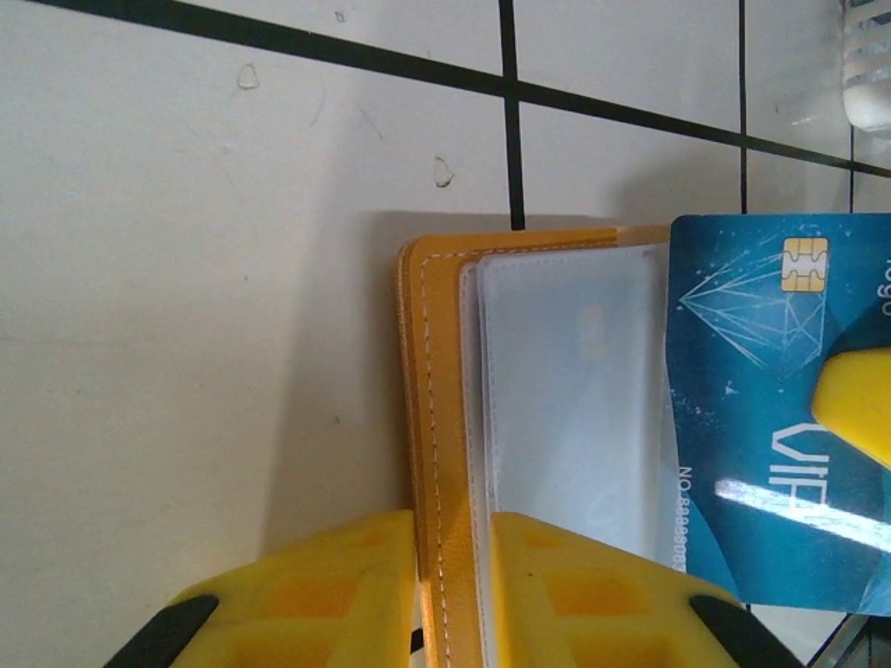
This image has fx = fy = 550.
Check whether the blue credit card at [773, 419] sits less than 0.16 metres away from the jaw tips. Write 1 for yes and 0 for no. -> 1
